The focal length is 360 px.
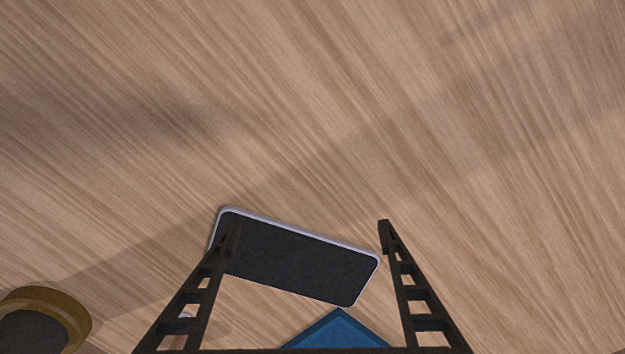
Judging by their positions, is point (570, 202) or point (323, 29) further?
point (570, 202)

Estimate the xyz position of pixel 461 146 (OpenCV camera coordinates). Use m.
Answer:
(0.124, -0.025, 0.293)

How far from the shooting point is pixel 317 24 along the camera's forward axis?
25.4 centimetres

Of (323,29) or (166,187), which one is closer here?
(323,29)

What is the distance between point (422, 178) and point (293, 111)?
125mm

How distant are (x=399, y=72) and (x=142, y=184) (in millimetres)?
236

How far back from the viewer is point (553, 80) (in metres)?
0.266

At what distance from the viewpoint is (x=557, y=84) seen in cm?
26.7

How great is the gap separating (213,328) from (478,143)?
0.336 m

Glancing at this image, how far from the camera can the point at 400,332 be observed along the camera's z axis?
399 millimetres

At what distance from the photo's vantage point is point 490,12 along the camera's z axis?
246 millimetres

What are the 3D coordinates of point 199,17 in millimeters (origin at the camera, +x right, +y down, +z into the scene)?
(-78, -111, 254)

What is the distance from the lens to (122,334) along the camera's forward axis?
16.13 inches

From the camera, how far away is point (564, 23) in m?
0.247

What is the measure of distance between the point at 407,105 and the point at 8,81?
303mm

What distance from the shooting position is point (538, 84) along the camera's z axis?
26.8 cm

